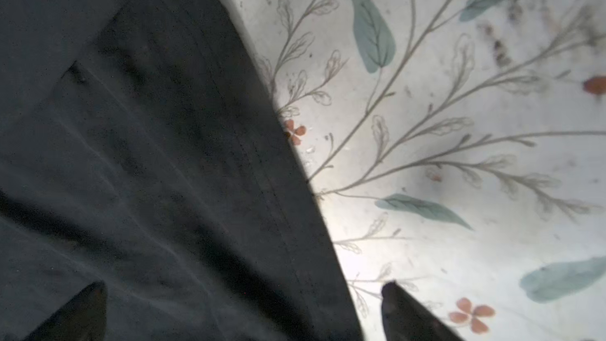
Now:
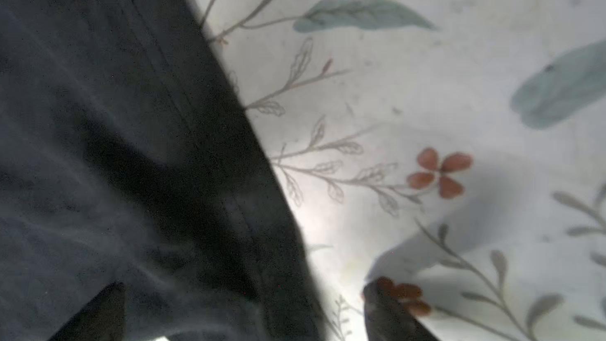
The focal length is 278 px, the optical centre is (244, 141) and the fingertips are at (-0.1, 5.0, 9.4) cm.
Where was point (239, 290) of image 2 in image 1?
out of view
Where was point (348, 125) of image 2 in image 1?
[408, 271]
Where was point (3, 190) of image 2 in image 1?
[101, 258]
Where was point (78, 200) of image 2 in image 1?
[171, 277]
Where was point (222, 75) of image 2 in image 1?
[319, 219]
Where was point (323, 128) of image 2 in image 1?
[390, 269]
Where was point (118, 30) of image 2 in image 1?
[244, 176]
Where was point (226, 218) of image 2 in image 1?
[310, 321]
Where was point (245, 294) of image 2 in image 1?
out of view
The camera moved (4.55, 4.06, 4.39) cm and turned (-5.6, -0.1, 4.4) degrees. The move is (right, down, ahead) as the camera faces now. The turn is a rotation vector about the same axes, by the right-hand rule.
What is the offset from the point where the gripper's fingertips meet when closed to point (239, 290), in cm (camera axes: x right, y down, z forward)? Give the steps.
Match in image 1: out of view, so can't triangulate
Depth by eye ~ 10.7 cm
Right of the camera ~ -0.2 cm
Down from the camera ~ 5.4 cm
From the fingertips = (right, down, depth) - fingertips = (-0.2, 5.4, 10.7) - (-0.1, 5.0, 9.4) = (-0.1, 0.4, 1.3) cm
Is that point where the fingertips would close? maybe
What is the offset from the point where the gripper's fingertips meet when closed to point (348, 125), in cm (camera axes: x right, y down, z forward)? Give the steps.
Match in image 1: (408, 271)
Lens distortion: small, but non-square pixels can throw off triangulation
Depth by eye ~ 8.3 cm
Right of the camera = (x - centre x) * depth / focal length = (348 - 244) * 8.3 / 278 = 3.1 cm
Down from the camera = (y - centre y) * depth / focal length = (125 - 141) * 8.3 / 278 = -0.5 cm
From the fingertips = (right, down, depth) - fingertips = (3.1, -0.5, 8.3) - (-0.1, 5.0, 9.4) = (3.2, -5.5, -1.1) cm
Is that point where the fingertips would close? no
